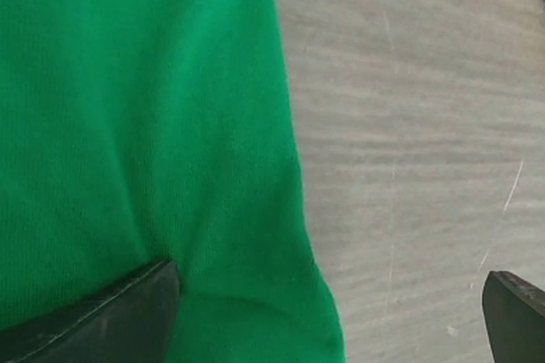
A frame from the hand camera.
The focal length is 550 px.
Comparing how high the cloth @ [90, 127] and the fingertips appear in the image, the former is higher.
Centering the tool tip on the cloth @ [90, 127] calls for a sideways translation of 2 inches left.
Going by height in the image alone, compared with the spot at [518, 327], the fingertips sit higher.
